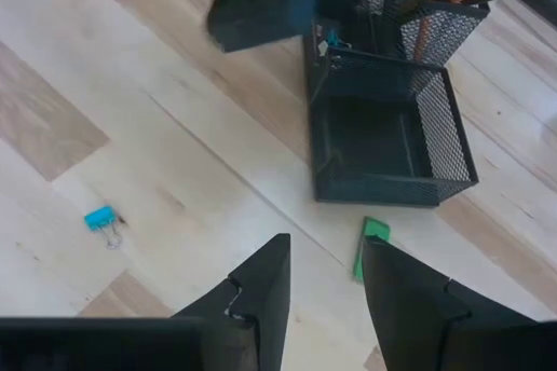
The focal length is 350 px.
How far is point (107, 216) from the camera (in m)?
0.22
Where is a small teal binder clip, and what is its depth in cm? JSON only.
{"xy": [100, 219], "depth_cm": 21.5}
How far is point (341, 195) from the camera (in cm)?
25.6
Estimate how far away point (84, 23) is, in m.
0.27
